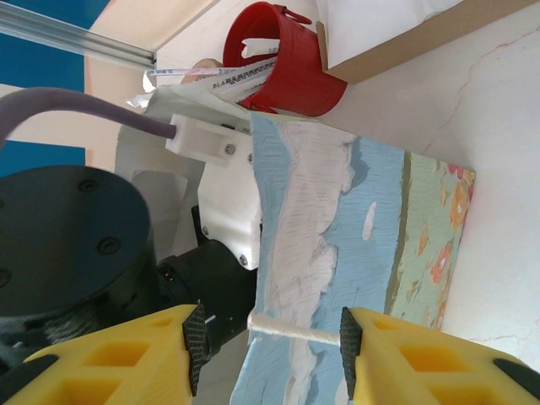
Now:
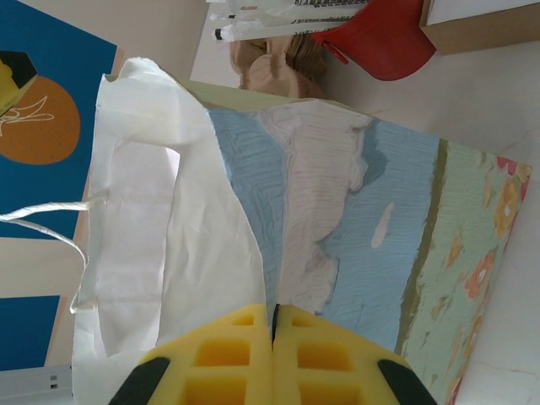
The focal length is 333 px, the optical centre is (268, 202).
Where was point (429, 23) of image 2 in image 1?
[330, 66]
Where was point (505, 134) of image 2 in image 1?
[423, 135]
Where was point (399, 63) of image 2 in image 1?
[321, 101]
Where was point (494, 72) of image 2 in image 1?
[397, 88]
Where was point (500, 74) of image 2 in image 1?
[403, 88]
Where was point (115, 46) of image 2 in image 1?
[83, 148]
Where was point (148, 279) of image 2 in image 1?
hidden
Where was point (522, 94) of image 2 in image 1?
[424, 100]
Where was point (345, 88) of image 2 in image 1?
hidden
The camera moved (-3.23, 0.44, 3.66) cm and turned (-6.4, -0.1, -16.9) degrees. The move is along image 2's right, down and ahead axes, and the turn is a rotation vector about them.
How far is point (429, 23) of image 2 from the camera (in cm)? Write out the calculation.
Same point in image 1: (330, 66)
Lens distortion: small
Corrected for the turn = (330, 66) rotated by (6.4, 0.1, 16.9) degrees = (378, 47)
Parallax in x = 378 - 429 = -51 px
Pixels from centre = 378 - 268 = 110 px
Depth = (focal length × move right - pixels from centre × move ahead) / parallax = (333 × (-3.23) - 110 × 3.66) / (-51) = (-1075.59 - 402.6) / (-51) = -1478.19 / (-51) = 29.0 cm
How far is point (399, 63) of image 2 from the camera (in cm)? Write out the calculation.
Same point in image 1: (321, 101)
Lens distortion: small
Corrected for the turn = (321, 101) rotated by (6.4, 0.1, 16.9) degrees = (357, 80)
Parallax in x = 357 - 399 = -42 px
Pixels from centre = 357 - 268 = 89 px
Depth = (focal length × move right - pixels from centre × move ahead) / parallax = (333 × (-3.23) - 89 × 3.66) / (-42) = (-1075.59 - 325.74) / (-42) = -1401.33 / (-42) = 33.4 cm
